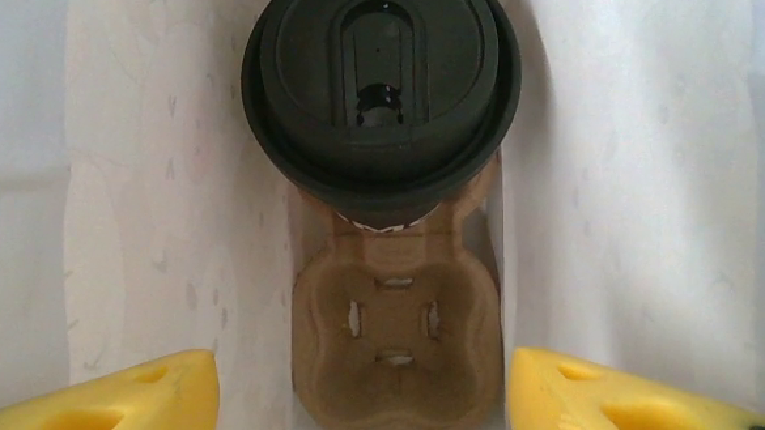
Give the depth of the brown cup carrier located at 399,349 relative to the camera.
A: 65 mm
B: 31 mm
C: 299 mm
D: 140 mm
C

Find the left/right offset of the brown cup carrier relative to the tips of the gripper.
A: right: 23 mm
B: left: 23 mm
A

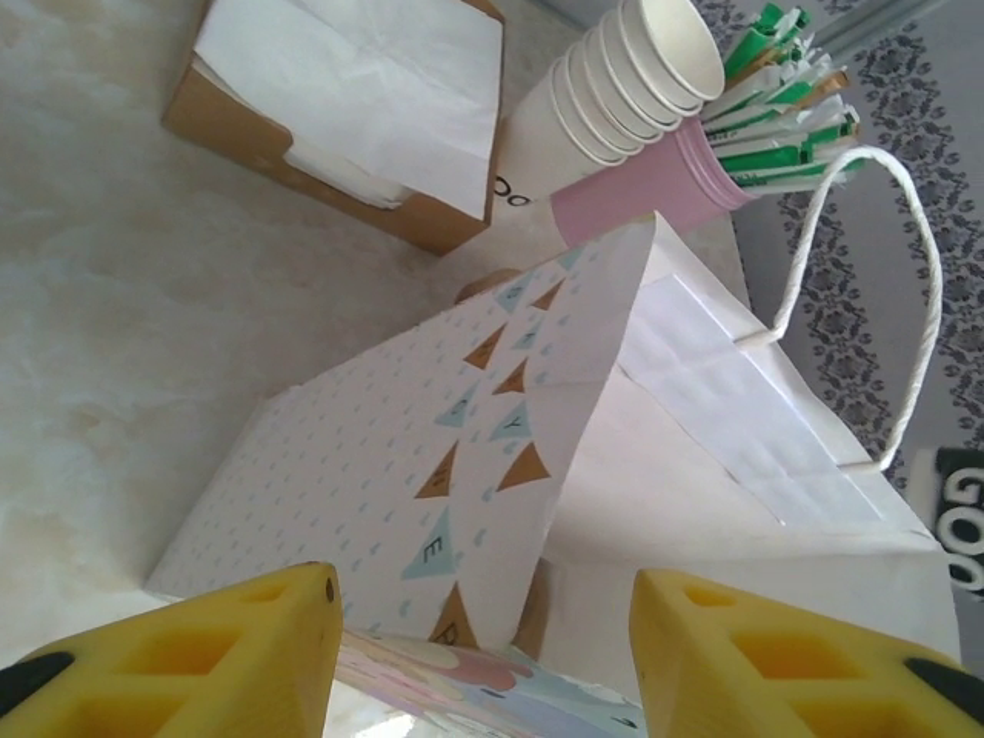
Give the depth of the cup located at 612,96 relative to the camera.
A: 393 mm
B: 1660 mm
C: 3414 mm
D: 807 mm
A

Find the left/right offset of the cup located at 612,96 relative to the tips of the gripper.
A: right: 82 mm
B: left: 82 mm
A

